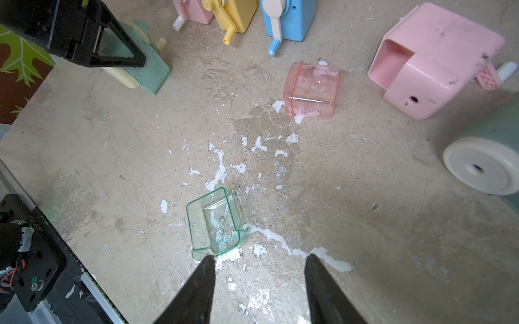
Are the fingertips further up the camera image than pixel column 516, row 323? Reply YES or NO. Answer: YES
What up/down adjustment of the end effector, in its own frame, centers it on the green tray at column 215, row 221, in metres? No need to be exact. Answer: down by 0.07
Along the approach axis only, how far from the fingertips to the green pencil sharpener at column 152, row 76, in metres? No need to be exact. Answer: 0.25
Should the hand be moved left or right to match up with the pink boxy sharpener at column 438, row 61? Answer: right
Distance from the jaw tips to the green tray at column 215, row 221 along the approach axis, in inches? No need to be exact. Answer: 4
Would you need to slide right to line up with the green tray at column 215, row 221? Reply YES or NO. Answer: NO
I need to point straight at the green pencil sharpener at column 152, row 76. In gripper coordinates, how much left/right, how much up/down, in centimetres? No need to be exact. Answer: left by 17, up by 7
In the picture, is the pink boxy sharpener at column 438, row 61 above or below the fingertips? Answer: above
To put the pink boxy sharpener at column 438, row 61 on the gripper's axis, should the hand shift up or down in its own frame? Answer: up
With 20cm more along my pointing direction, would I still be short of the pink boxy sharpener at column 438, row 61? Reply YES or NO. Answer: NO
